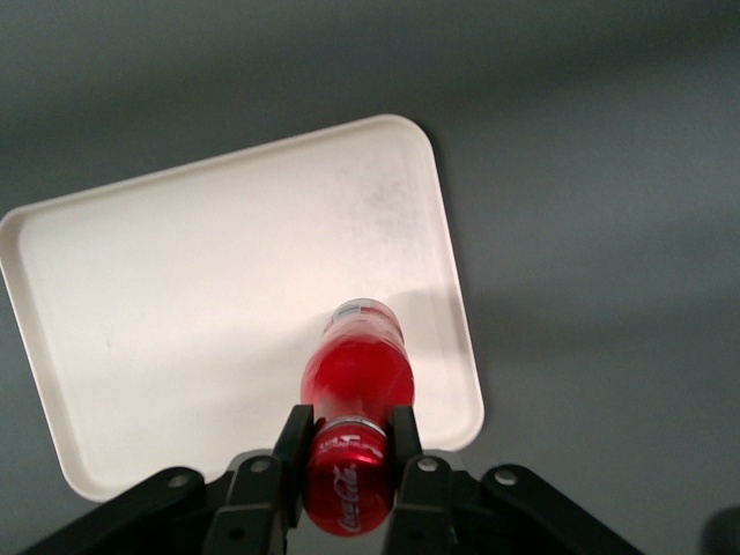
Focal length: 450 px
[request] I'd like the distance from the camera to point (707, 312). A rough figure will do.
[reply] 13 inches.
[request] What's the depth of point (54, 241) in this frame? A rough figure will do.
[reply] 15 inches.
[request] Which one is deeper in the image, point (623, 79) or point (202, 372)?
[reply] Point (202, 372).
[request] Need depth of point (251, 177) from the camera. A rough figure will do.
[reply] 14 inches.
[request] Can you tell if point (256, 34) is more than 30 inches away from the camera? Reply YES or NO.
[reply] NO.
